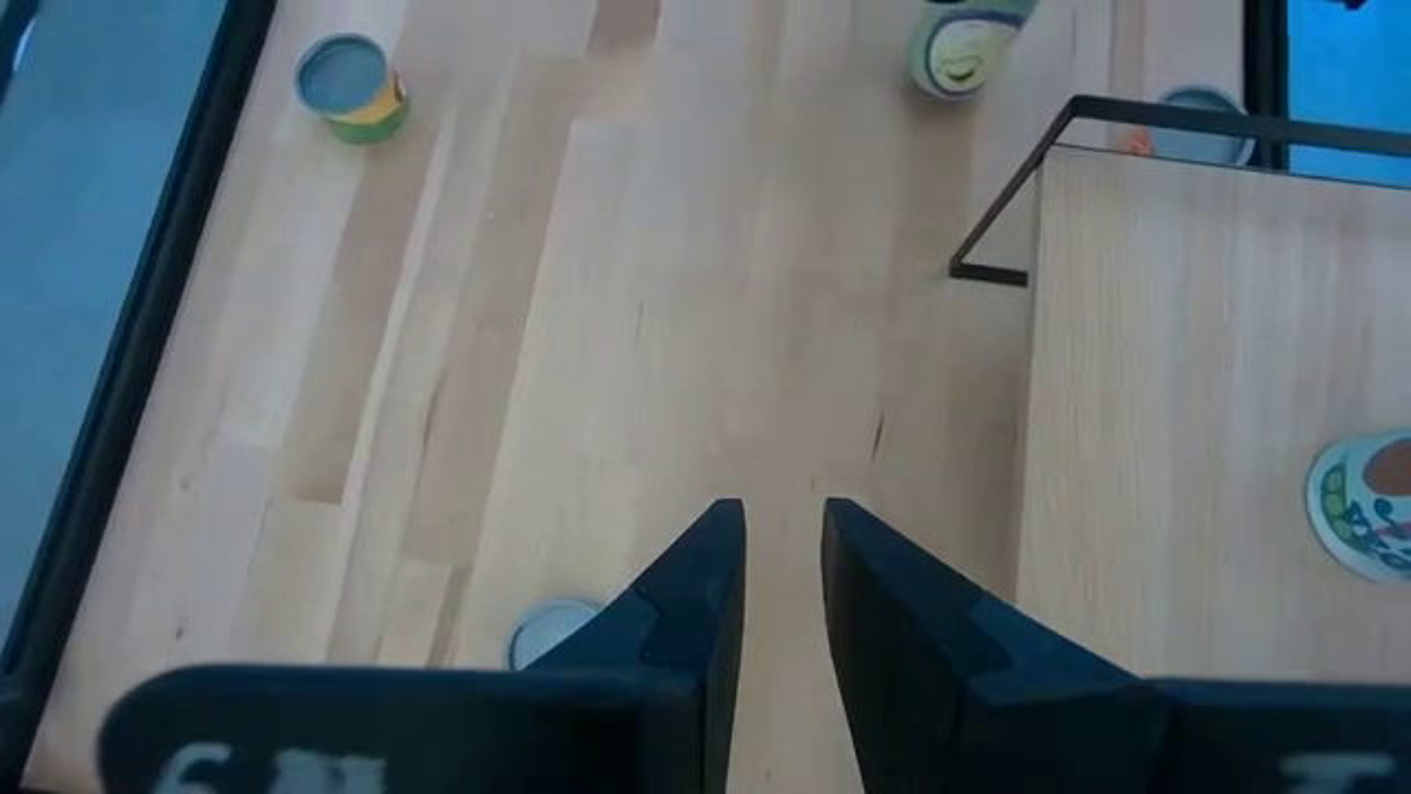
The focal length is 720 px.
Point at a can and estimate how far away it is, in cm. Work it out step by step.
Location: (349, 87)
Endpoints: (324, 117), (385, 56)
Size in pixels = √((385 − 324)² + (117 − 56)²) = 86 px
Real size ≈ 5.9 cm
Distance from the camera = focal length × real size ÷ size in pixels = 720 × 5.9 ÷ 86 = 49.4 cm
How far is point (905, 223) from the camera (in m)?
0.486
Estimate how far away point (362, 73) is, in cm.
48.7
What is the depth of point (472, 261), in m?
0.487
